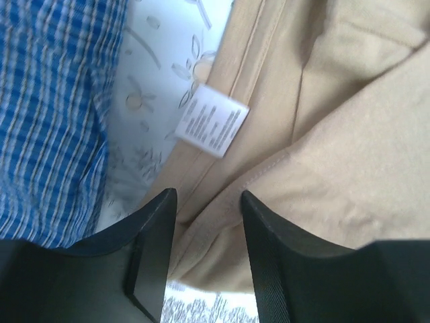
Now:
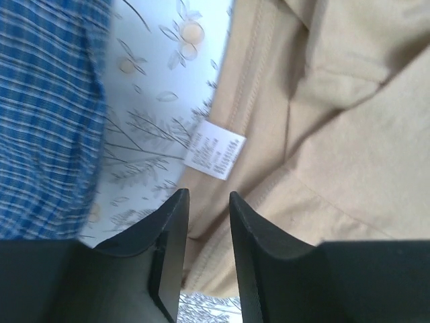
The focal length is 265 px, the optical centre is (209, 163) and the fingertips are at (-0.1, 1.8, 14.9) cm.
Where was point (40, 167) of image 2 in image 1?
[38, 209]
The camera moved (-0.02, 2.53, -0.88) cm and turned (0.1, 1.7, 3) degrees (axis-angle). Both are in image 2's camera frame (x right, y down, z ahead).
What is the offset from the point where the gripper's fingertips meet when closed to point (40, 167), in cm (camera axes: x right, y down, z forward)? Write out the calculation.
Match in image 1: (38, 209)
Lens distortion: small
Corrected for the turn = (38, 209) rotated by (-0.1, -1.7, -3) degrees = (29, 220)
Shift in y = 220 - 167 = 53 px
Pixels from centre = 220 - 163 = 57 px
Depth = (focal length * move down - pixels from centre * move ahead) / shift = (265 * 2.53 - 57 * (-0.88)) / 53 = (670.45 - (-50.16)) / 53 = 720.61 / 53 = 13.6 cm
Right of the camera = (x - centre x) * depth / focal length = (40 - 209) * 13.6 / 265 = -8.7 cm
Down from the camera = (y - centre y) * depth / focal length = (167 - 163) * 13.6 / 265 = 0.2 cm
Offset = (right, down, depth) - fingertips = (-8.7, 0.2, 13.6) - (-0.1, 1.8, 14.9) = (-8.6, -1.6, -1.3) cm
Is that point where the fingertips would close? no
